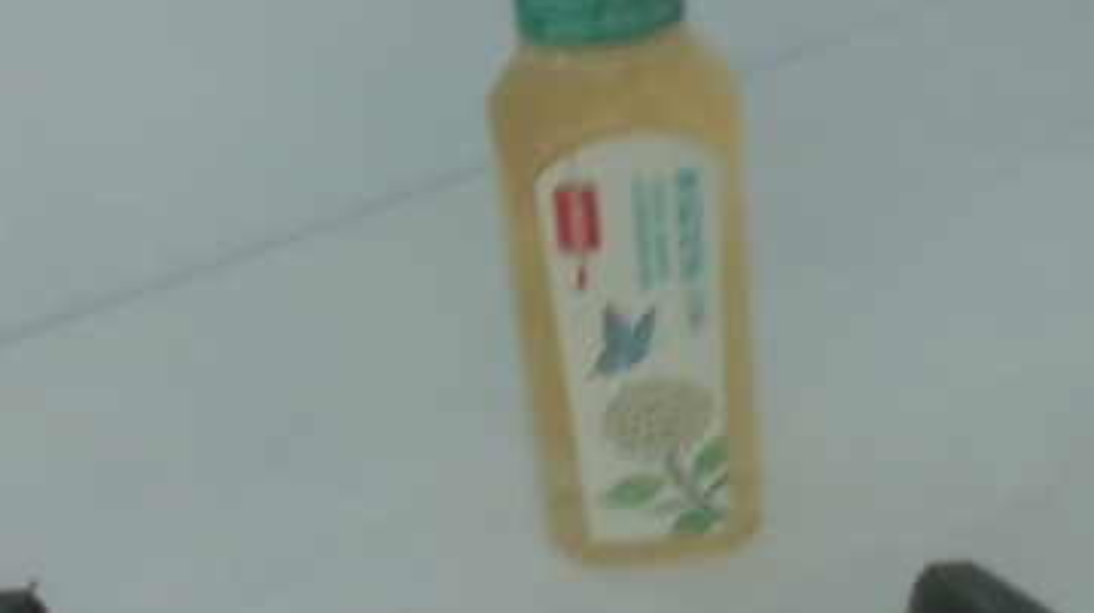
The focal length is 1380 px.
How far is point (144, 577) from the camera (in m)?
0.416
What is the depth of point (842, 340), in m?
0.485
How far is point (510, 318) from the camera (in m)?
0.533
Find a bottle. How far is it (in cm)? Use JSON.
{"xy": [614, 99], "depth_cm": 31.1}
